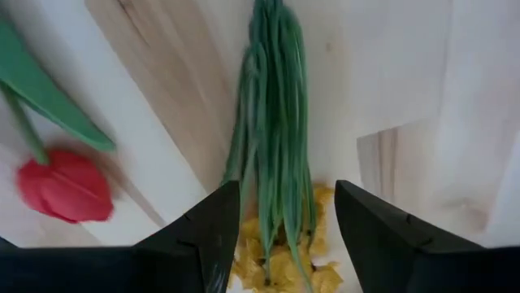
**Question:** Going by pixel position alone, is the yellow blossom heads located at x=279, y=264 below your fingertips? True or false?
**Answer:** true

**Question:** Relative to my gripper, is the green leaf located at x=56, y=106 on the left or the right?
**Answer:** left

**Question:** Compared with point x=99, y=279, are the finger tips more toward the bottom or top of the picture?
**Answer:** top

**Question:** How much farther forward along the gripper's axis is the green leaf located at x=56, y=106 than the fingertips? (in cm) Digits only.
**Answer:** 1.8

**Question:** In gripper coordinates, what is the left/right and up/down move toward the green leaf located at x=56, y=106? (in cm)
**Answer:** left: 10.2, then up: 3.3

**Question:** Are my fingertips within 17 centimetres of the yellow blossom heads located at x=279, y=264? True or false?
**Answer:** true

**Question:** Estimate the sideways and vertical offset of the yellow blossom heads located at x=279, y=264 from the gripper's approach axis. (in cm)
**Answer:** left: 0.1, then down: 6.6

